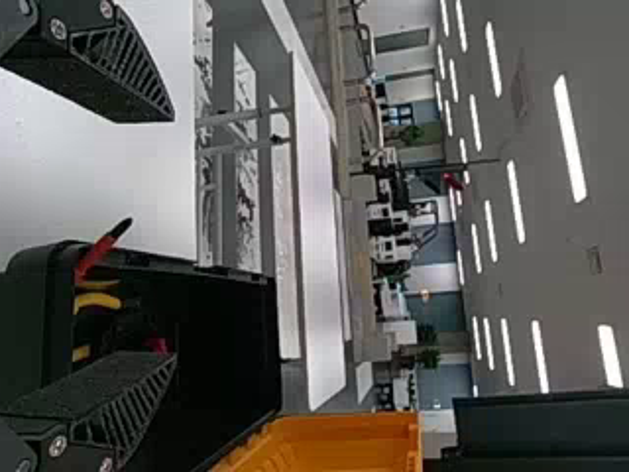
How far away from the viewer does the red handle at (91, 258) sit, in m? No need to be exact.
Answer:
0.25 m.
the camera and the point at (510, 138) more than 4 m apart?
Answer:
yep
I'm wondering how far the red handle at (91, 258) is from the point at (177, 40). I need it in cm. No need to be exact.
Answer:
Roughly 56 cm.
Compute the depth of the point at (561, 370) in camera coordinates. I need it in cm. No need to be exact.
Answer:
I'd estimate 500 cm.
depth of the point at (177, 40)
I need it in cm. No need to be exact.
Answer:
Its depth is about 69 cm.
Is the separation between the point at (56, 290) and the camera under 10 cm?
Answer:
nope
